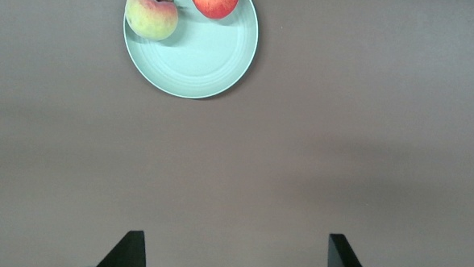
gripper-frame offset to the plate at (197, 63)?
(A) left 10 centimetres; down 12 centimetres; forward 40 centimetres
(B) left 10 centimetres; up 12 centimetres; forward 40 centimetres
(C) right 10 centimetres; down 12 centimetres; forward 40 centimetres
(D) right 10 centimetres; up 12 centimetres; forward 40 centimetres
B
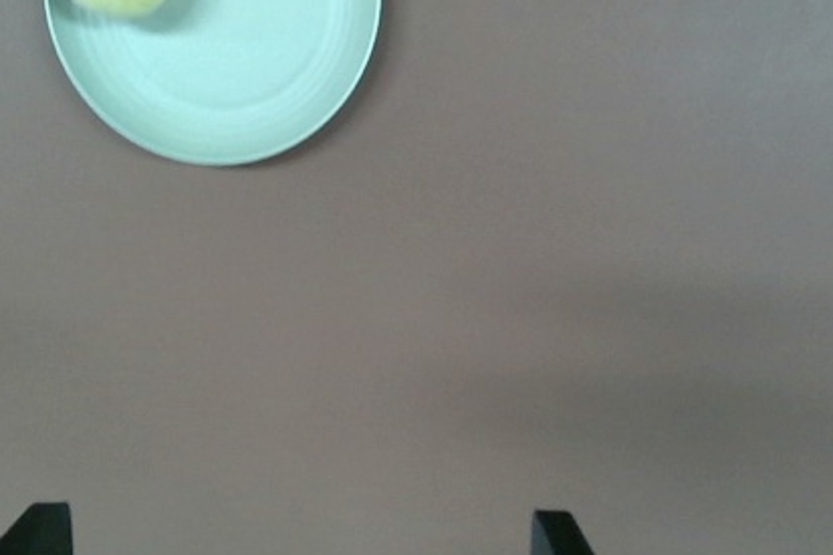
gripper-frame offset to the plate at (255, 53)?
(A) right 6 centimetres; up 14 centimetres; forward 40 centimetres
(B) left 6 centimetres; down 14 centimetres; forward 40 centimetres
(C) right 6 centimetres; down 14 centimetres; forward 40 centimetres
(D) left 6 centimetres; up 14 centimetres; forward 40 centimetres
D
